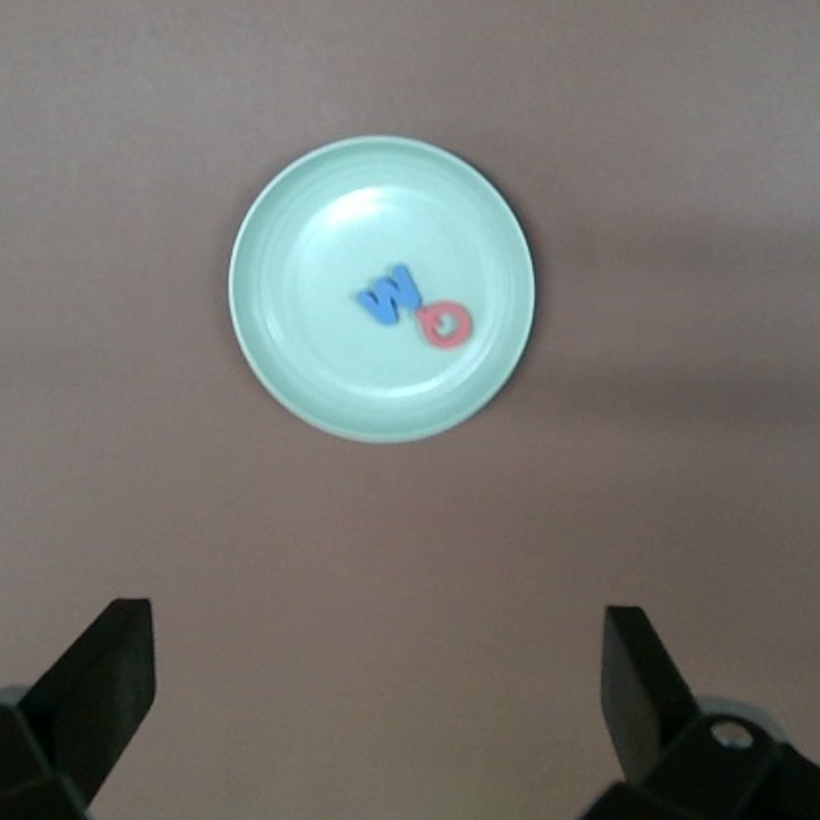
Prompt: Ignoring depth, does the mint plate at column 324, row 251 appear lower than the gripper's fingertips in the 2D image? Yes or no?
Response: No

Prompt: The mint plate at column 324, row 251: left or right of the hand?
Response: Left

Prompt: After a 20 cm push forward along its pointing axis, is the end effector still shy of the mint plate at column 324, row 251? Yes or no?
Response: Yes

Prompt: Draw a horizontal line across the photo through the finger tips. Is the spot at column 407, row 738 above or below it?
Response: Below

